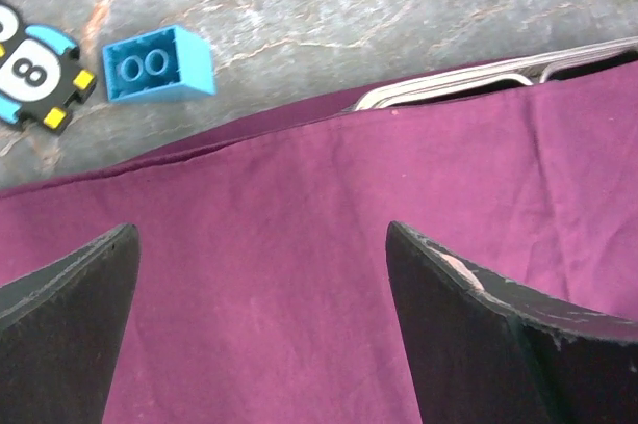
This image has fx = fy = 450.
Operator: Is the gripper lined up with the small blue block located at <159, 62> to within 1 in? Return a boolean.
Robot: False
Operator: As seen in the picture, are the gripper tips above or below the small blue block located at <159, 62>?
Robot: The gripper tips appear below the small blue block located at <159, 62> in the picture.
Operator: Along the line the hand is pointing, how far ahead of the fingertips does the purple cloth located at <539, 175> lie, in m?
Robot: 0.117 m more.
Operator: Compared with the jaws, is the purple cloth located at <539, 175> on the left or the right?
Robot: Right, judging by the image.
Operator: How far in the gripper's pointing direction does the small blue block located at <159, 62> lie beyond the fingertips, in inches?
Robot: The small blue block located at <159, 62>: 4.9 in.
